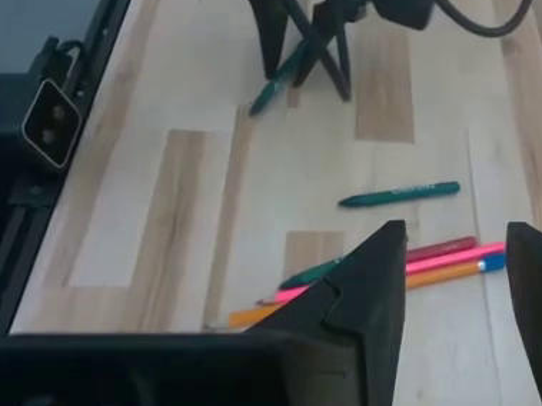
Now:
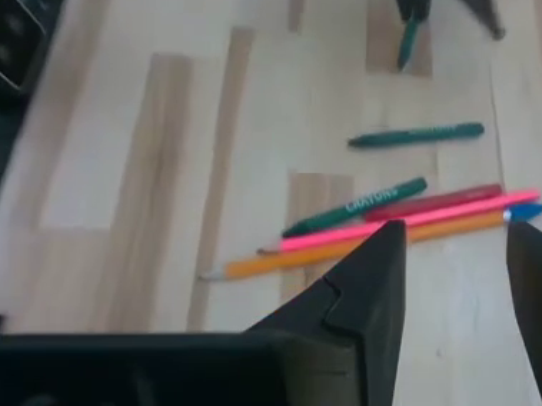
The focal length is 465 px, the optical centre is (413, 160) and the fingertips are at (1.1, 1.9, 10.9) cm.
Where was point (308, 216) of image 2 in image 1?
[302, 270]
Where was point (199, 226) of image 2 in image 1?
[206, 281]
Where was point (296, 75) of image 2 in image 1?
[293, 144]
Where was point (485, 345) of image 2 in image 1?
[462, 388]
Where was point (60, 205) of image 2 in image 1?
[87, 266]
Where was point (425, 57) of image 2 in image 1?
[407, 124]
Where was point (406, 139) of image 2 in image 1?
[391, 198]
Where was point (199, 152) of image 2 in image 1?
[208, 215]
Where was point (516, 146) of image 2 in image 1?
[490, 202]
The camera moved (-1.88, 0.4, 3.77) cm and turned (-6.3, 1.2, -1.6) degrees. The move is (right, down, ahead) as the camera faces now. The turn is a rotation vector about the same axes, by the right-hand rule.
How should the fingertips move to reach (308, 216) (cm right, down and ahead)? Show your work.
Match in image 1: (302, 270)
Lens distortion: small
With the camera's turn undone = (302, 270) rotated by (6.3, -1.2, 1.6) degrees = (292, 214)
Disparity in x = 292 - 308 = -16 px
Pixels from centre = 292 - 413 = -121 px
Depth = (focal length * move right - pixels from centre * move ahead) / disparity = (465 * (-1.88) - (-121) * 3.77) / (-16) = (-874.2 - (-456.17)) / (-16) = -418.03 / (-16) = 26.1 cm
Right of the camera = (x - centre x) * depth / focal length = (308 - 413) * 26.1 / 465 = -5.9 cm
Down from the camera = (y - centre y) * depth / focal length = (216 - 160) * 26.1 / 465 = 3.1 cm
Offset = (right, down, depth) - fingertips = (-5.9, 3.1, 26.1) - (1.1, 1.9, 10.9) = (-7.0, 1.2, 15.2) cm
Between the fingers? no
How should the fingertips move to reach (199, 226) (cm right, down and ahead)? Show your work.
Match in image 1: (206, 281)
Lens distortion: small
With the camera's turn undone = (206, 281) rotated by (6.3, -1.2, 1.6) degrees = (196, 223)
Disparity in x = 196 - 199 = -3 px, too small to triangulate
Estimated depth: about 24.8 cm
Right of the camera = (x - centre x) * depth / focal length = (199 - 413) * 24.8 / 465 = -11.4 cm
Down from the camera = (y - centre y) * depth / focal length = (226 - 160) * 24.8 / 465 = 3.5 cm
Offset = (right, down, depth) - fingertips = (-11.4, 3.5, 24.8) - (1.1, 1.9, 10.9) = (-12.5, 1.6, 13.9) cm
Between the fingers? no
